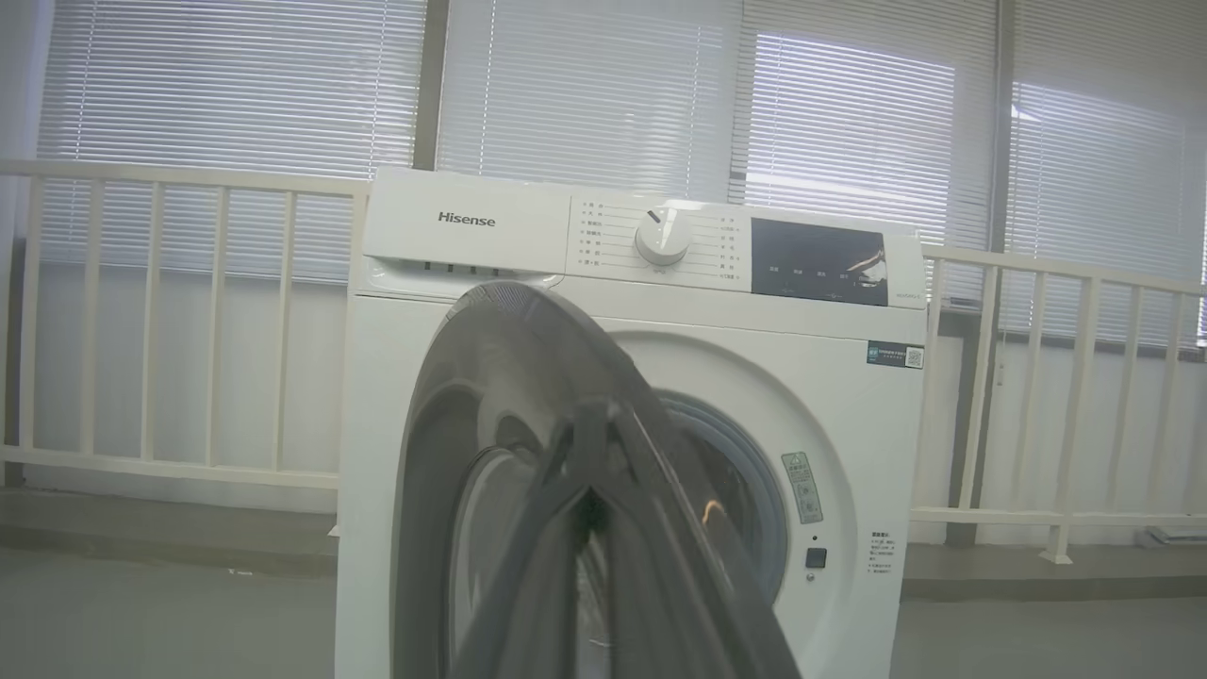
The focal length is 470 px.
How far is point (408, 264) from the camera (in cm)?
44.2
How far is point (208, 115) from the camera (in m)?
1.176
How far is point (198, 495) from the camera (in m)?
1.223
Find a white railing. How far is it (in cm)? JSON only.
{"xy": [188, 178], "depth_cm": 110.5}
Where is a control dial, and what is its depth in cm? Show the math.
Pixel: (663, 237)
Endpoints: (663, 206), (663, 265)
Size in the image = 265 - 206 = 59 px
Real size ≈ 5.7 cm
Distance from the camera = focal length · real size / size in the image = 470 · 5.7 / 59 = 45.4 cm
